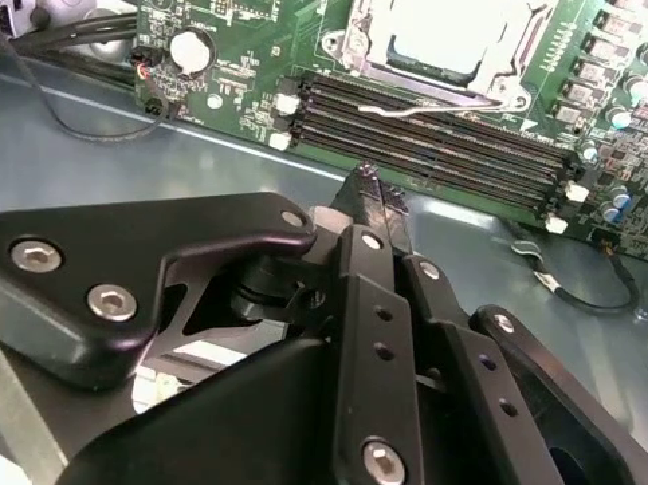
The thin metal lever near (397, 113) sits twenty-six centimetres from the camera.
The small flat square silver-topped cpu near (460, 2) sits twenty-three centimetres from the camera.
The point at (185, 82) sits twenty-eight centimetres from the camera.
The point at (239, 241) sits ten centimetres from the camera.
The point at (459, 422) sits eight centimetres from the camera.
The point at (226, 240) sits ten centimetres from the camera.
